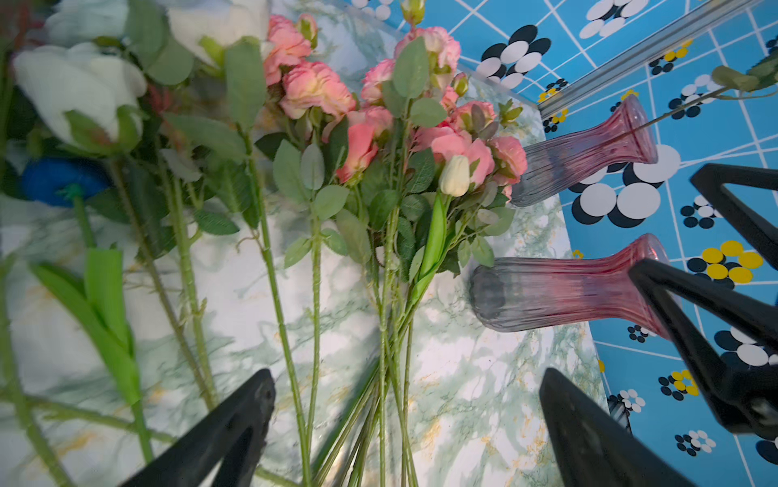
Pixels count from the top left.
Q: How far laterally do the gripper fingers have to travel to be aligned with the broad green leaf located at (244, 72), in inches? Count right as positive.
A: -4.7
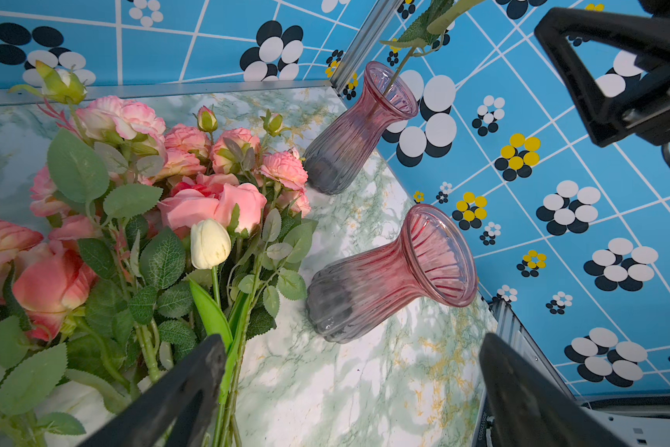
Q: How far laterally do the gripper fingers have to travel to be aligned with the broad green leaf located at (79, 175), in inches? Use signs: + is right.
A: -8.6
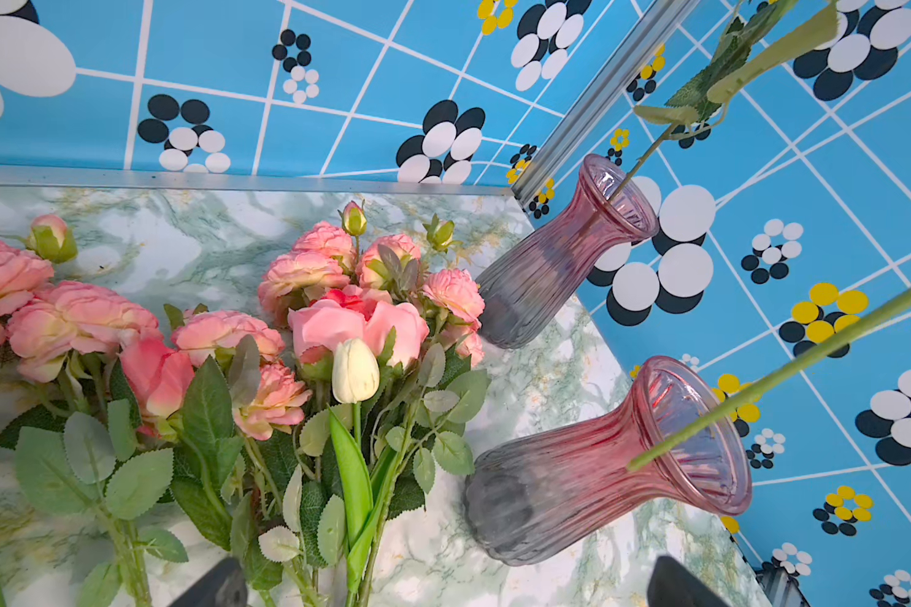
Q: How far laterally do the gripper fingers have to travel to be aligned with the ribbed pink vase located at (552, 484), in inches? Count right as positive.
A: 3.4
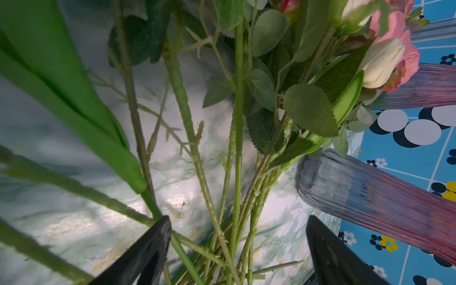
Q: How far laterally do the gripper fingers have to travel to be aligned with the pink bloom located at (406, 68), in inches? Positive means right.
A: 9.9
